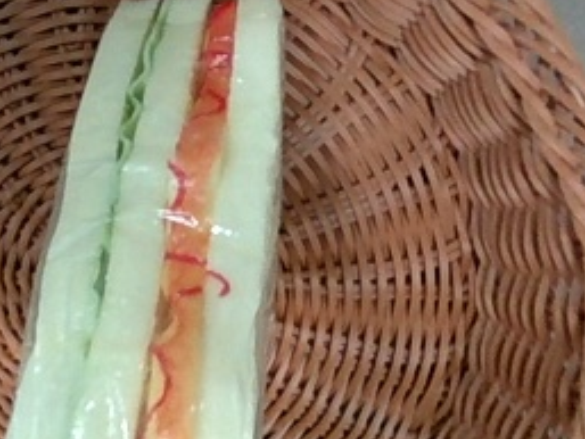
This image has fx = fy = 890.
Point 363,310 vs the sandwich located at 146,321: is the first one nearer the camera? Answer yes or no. no
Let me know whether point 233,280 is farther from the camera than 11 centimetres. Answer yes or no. yes
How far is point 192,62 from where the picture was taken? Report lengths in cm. Looks like 22.0 centimetres.
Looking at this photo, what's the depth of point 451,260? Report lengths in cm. That's 27.0 centimetres.
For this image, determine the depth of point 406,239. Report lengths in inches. Depth: 10.4 inches.
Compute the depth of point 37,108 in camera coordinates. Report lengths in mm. The camera is 263 millimetres from point 37,108.
